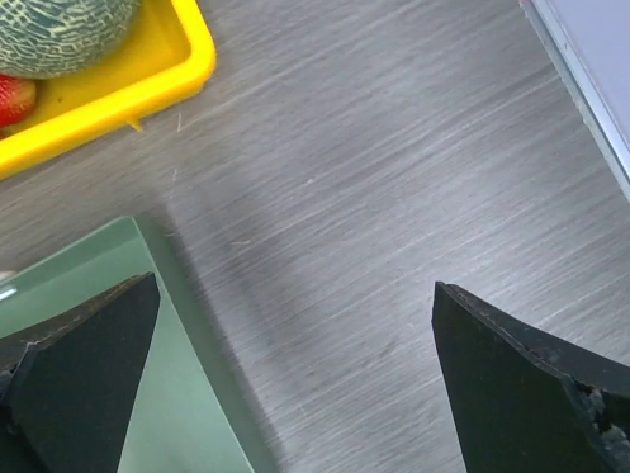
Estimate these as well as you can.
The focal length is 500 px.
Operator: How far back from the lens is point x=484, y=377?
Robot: 11.0 cm
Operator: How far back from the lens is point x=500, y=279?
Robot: 32.8 cm
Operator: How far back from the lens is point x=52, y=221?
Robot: 31.5 cm
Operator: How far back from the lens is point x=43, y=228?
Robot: 31.4 cm
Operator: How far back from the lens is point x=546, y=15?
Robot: 33.2 cm
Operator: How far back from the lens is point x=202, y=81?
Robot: 27.2 cm
